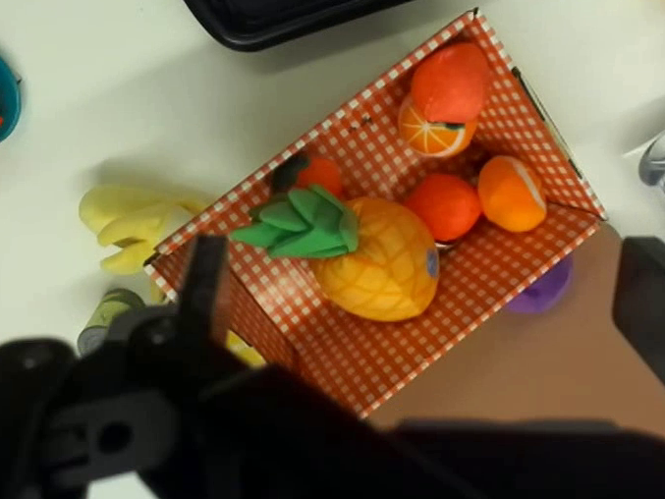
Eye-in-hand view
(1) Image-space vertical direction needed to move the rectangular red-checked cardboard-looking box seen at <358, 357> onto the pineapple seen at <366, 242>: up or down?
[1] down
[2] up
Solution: 2
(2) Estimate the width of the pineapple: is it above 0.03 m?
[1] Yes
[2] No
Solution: 1
